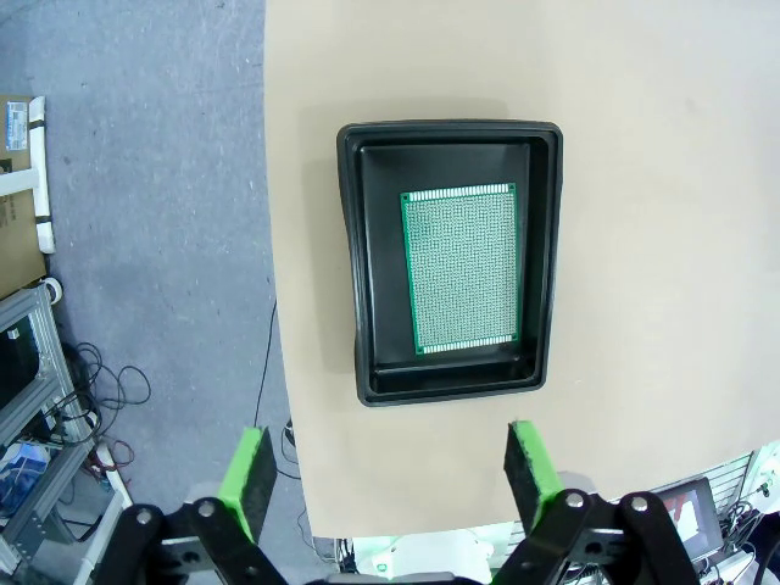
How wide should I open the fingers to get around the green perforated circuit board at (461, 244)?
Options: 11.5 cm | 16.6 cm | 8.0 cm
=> 8.0 cm
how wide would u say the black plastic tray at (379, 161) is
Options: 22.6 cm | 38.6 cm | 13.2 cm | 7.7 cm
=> 13.2 cm
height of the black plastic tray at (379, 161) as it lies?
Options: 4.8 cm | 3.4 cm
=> 3.4 cm
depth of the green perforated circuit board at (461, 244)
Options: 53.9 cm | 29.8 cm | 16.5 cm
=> 29.8 cm
